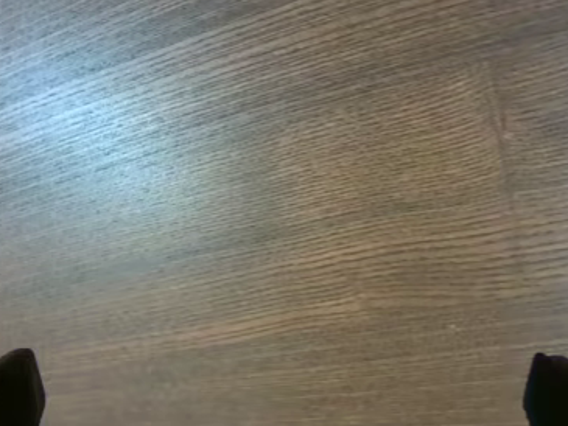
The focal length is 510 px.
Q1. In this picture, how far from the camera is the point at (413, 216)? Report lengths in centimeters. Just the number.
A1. 22.4

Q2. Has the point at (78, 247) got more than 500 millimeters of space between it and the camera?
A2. no

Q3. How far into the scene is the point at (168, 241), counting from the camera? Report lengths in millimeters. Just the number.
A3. 260

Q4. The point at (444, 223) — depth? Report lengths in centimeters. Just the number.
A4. 22.1

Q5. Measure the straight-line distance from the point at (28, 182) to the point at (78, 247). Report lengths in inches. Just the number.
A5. 1.7

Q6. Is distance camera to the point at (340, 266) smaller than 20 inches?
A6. yes

